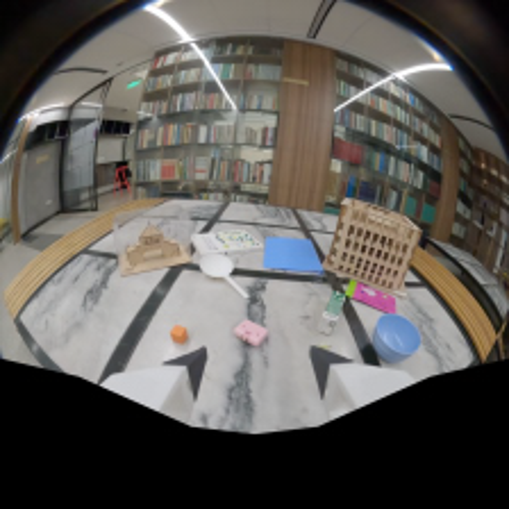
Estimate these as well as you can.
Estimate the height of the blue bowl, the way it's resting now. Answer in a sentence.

The blue bowl stands 6.6 centimeters high.

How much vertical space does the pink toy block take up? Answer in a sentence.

In this pose, the height of the pink toy block is 1.9 centimeters.

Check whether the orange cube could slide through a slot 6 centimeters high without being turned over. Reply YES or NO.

YES

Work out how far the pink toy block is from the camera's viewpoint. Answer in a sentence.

Measured from the camera, the pink toy block is 43.1 centimeters away.

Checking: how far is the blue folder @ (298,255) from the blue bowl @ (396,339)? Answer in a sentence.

The distance separating the blue folder @ (298,255) and the blue bowl @ (396,339) is roughly 54.8 centimeters.

